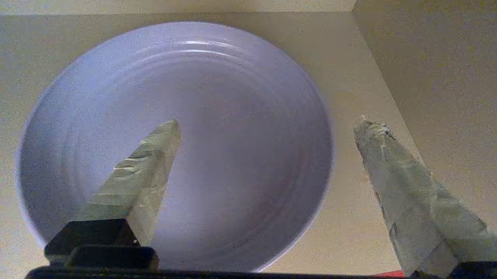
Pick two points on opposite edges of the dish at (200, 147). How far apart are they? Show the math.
Physical span ≈ 21.4 cm
Endpoints: (35, 110), (330, 176)
Span in the image = √((330 − 35)² + (176 − 110)²) = 302 px
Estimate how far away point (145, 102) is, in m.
0.215
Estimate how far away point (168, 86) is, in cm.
22.3
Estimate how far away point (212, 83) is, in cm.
22.8
